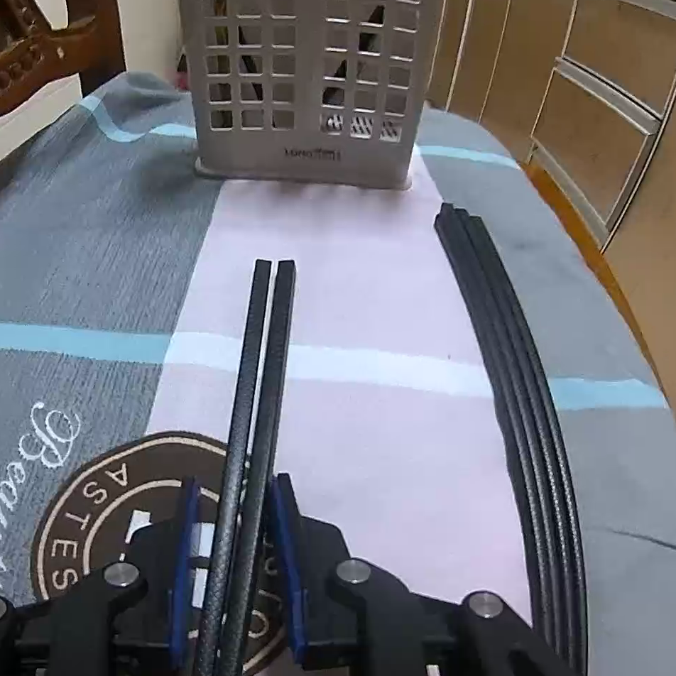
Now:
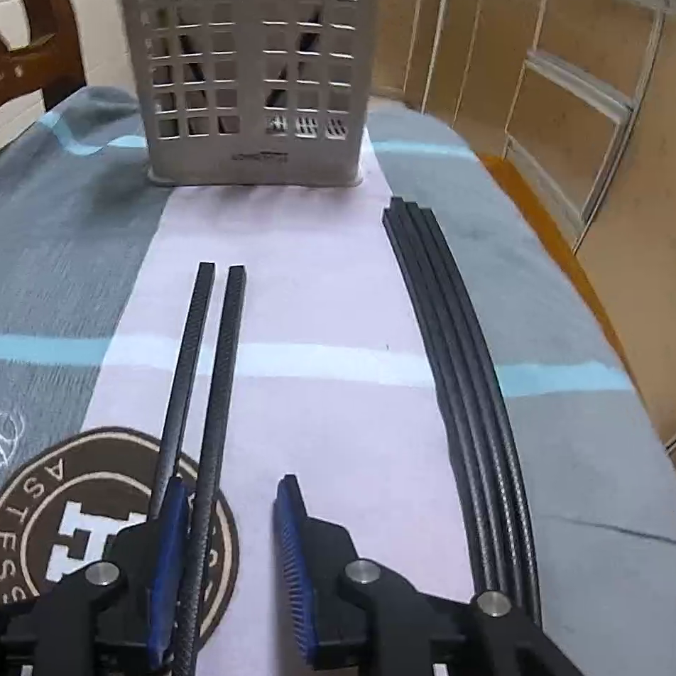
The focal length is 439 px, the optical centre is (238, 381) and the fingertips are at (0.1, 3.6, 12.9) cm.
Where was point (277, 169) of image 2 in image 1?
[329, 167]
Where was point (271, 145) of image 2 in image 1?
[325, 143]
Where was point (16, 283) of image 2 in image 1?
[63, 272]
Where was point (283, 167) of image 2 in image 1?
[336, 166]
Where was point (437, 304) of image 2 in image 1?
[492, 313]
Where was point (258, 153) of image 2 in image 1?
[312, 151]
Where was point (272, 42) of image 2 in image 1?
[332, 39]
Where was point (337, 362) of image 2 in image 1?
[401, 368]
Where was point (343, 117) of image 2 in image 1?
[398, 119]
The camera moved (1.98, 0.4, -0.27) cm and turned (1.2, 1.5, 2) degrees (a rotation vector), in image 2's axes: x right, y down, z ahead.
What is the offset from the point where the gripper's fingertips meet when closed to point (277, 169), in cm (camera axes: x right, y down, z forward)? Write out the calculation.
Match in image 1: (329, 167)
Lens distortion: too large to triangulate
Estimated depth ≈ 23.8 cm
Right of the camera ≈ 2.3 cm
Down from the camera ≈ -12.6 cm
Offset = (right, down, depth) - fingertips = (2.3, -12.6, 23.8) - (0.1, 3.6, 12.9) = (2.2, -16.2, 10.9) cm
Between the fingers? no
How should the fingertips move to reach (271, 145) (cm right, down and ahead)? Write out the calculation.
Match in image 1: (325, 143)
Lens distortion: too large to triangulate
Estimated depth ≈ 22.7 cm
Right of the camera ≈ 1.9 cm
Down from the camera ≈ -13.6 cm
Offset = (right, down, depth) - fingertips = (1.9, -13.6, 22.7) - (0.1, 3.6, 12.9) = (1.8, -17.2, 9.8) cm
Between the fingers? no
